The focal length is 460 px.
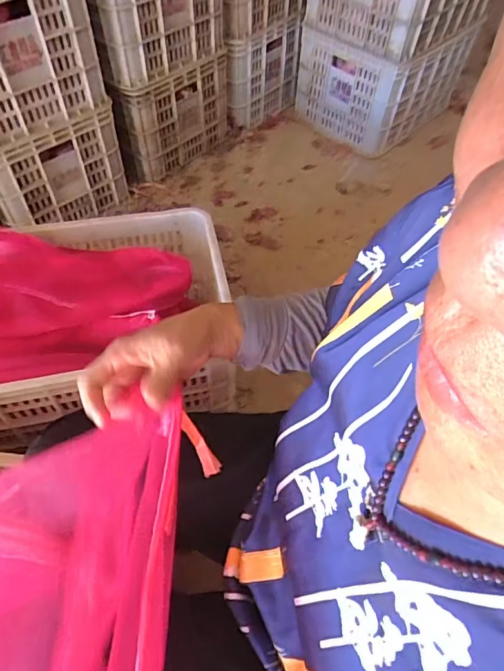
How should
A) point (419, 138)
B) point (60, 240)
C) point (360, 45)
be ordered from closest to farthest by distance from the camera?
1. point (60, 240)
2. point (360, 45)
3. point (419, 138)

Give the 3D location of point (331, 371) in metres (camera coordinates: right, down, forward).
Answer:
(0.057, 0.026, 0.327)

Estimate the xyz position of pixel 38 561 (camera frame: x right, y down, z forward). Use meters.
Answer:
(-0.186, 0.198, 0.402)

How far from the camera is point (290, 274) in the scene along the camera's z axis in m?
1.240

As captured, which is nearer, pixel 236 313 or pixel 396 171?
pixel 236 313

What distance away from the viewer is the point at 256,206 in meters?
1.328

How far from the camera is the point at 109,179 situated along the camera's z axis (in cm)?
122.2

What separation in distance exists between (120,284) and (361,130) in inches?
39.80

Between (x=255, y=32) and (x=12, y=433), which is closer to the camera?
(x=12, y=433)

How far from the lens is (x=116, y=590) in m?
0.379

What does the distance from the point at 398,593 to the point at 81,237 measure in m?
0.822

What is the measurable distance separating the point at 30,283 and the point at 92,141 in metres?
0.535

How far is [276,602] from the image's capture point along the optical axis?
42.1 cm

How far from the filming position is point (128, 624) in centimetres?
36.5

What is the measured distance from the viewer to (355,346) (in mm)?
305

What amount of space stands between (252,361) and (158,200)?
38.87 inches

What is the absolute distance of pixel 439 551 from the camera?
224 millimetres

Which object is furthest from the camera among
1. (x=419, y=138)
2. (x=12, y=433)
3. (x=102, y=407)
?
(x=419, y=138)

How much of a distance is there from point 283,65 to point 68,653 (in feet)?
5.126

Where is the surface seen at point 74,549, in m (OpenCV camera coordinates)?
(-0.153, 0.185, 0.398)

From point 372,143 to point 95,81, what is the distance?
0.832 m

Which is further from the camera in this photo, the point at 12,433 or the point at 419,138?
the point at 419,138

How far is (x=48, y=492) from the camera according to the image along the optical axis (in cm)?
40.9
